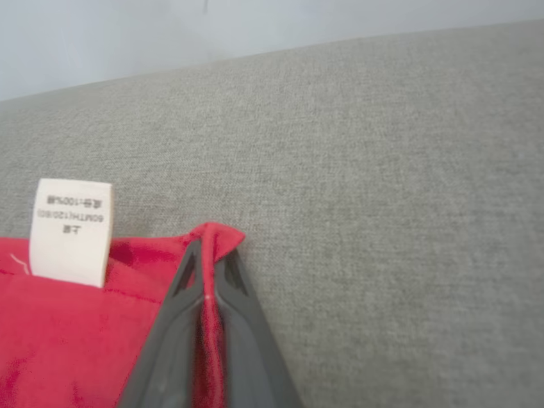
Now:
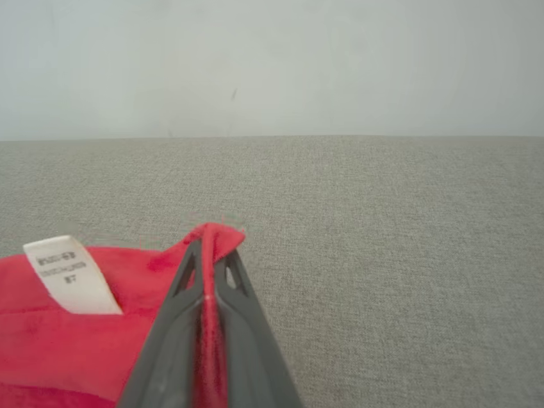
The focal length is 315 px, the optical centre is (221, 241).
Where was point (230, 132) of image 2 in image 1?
[209, 61]
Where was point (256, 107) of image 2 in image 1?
[238, 19]
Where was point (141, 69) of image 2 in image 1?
out of view
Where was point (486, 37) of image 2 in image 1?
out of view
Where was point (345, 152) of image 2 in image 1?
[365, 59]
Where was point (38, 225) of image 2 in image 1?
out of view
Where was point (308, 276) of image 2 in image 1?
[286, 329]
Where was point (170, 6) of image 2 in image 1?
out of view
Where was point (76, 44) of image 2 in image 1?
out of view
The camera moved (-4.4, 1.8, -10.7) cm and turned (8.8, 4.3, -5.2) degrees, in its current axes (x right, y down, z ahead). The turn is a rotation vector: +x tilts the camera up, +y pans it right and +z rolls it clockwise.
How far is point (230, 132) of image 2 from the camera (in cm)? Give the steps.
Same point in image 1: (209, 61)
Lens distortion: small
Without the rotation = (209, 61) rotated by (-8.8, -4.3, 5.2) degrees = (200, 119)
Shift in x = 200 − 230 = -30 px
Pixels from centre = 200 − 221 = -21 px
Depth = (focal length × move right − pixels from centre × move ahead) ÷ shift = (315 × (-4.4) − (-21) × (-10.7)) ÷ (-30) = (-1386 − 224.7) ÷ (-30) = -1610.7 ÷ (-30) = 53.7 cm
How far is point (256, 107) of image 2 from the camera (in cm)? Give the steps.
Same point in image 1: (238, 19)
Lens distortion: small
Without the rotation = (238, 19) rotated by (-8.8, -4.3, 5.2) degrees = (230, 86)
Shift in x = 230 − 256 = -26 px
Pixels from centre = 230 − 221 = 9 px
Depth = (focal length × move right − pixels from centre × move ahead) ÷ shift = (315 × (-4.4) − 9 × (-10.7)) ÷ (-26) = (-1386 − (-96.3)) ÷ (-26) = -1289.7 ÷ (-26) = 49.6 cm
